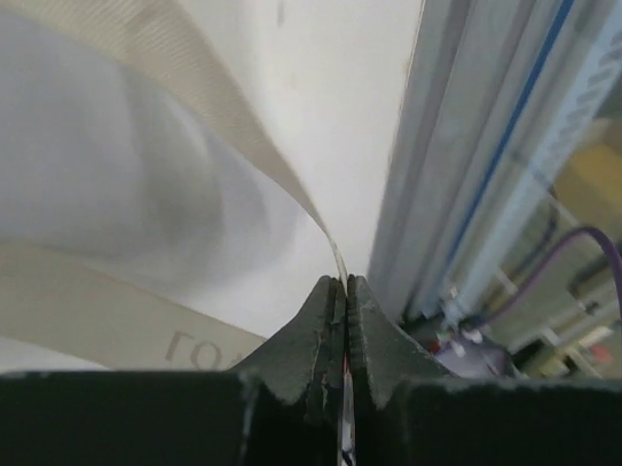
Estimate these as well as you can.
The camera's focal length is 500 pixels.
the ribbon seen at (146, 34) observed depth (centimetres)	9.2
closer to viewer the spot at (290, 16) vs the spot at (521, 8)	spot at (290, 16)
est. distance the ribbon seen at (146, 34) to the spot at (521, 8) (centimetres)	11.6
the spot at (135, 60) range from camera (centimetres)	9.5
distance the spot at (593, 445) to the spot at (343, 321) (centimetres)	7.8
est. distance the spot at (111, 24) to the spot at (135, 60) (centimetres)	0.9
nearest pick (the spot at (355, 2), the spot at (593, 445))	spot at (593, 445)
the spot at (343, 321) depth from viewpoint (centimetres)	10.8
